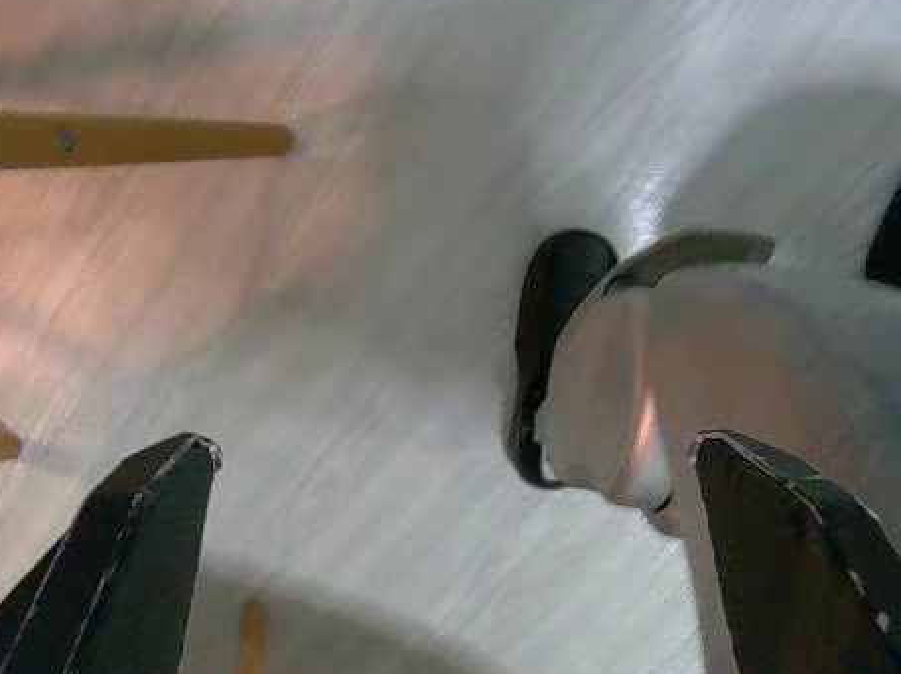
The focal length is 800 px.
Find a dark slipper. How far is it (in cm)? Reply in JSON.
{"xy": [568, 265], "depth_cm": 57.5}
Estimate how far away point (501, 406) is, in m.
0.635
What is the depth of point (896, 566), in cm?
7.6
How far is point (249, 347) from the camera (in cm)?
65.0
